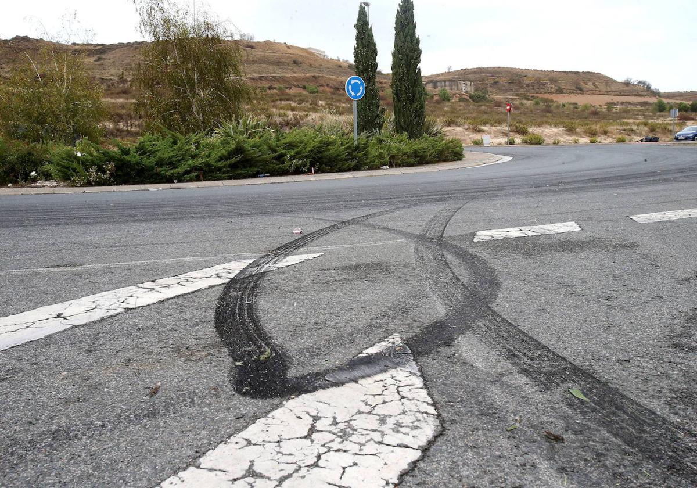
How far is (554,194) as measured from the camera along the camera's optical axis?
32.3ft

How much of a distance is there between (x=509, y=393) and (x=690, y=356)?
118 centimetres

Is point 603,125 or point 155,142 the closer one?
point 155,142

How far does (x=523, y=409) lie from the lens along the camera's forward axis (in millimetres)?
2457

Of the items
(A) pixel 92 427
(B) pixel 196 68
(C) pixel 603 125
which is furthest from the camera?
(C) pixel 603 125

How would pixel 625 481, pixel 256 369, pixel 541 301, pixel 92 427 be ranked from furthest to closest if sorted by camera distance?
pixel 541 301
pixel 256 369
pixel 92 427
pixel 625 481

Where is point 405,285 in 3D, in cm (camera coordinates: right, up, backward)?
(45, -33, -445)

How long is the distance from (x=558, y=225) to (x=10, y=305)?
5841 millimetres

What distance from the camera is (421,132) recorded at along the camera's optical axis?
2348 cm

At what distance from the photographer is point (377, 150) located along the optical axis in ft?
59.4

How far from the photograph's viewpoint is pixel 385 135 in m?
20.4

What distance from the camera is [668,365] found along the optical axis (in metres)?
2.93

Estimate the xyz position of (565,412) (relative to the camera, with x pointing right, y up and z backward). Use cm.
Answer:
(94, -73, -244)

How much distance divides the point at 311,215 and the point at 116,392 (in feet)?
19.0

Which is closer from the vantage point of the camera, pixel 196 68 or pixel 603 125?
pixel 196 68

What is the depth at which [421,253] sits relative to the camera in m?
5.65

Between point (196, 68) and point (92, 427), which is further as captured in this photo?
point (196, 68)

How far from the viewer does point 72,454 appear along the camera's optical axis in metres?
2.19

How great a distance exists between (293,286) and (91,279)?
1.78 m

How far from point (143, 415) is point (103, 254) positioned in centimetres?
381

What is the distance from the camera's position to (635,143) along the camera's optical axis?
40062mm

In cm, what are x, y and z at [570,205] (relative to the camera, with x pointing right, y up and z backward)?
(338, 59, -857)

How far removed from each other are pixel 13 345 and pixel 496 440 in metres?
2.76
